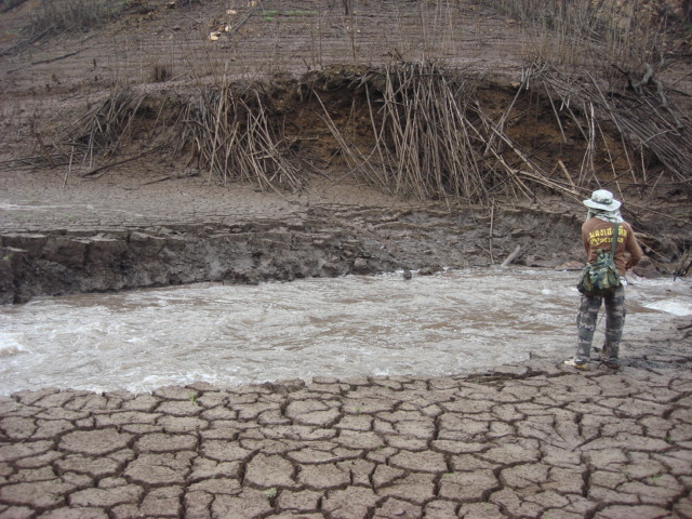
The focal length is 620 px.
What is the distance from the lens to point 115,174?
29.2ft

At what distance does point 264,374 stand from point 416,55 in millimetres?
7663

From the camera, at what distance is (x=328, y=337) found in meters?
4.82

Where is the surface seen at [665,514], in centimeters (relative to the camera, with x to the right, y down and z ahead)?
(127, 101, 247)

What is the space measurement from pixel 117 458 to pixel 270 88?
7367 millimetres

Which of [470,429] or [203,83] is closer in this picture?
[470,429]

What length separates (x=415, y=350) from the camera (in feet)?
14.8

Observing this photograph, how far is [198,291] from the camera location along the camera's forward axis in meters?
6.19

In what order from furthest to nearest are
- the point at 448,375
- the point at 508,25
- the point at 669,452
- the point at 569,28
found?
the point at 508,25
the point at 569,28
the point at 448,375
the point at 669,452

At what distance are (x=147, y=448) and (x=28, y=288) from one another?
11.8 feet

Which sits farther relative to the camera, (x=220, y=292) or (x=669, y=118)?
(x=669, y=118)

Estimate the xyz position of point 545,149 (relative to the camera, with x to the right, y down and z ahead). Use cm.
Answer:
(304, -167, 949)

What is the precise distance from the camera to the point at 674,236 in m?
8.27

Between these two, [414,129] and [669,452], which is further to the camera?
[414,129]

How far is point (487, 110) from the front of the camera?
30.8 feet

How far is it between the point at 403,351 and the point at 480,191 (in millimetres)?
4610

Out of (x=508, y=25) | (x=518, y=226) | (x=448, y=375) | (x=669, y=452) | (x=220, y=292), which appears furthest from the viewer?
(x=508, y=25)

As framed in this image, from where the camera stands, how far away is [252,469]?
276cm

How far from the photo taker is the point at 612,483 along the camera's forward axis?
270 centimetres

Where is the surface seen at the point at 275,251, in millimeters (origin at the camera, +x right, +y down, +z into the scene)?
(-787, -90, 6914)

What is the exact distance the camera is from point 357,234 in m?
7.55

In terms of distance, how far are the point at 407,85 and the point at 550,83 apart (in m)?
2.28

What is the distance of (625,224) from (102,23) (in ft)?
42.5
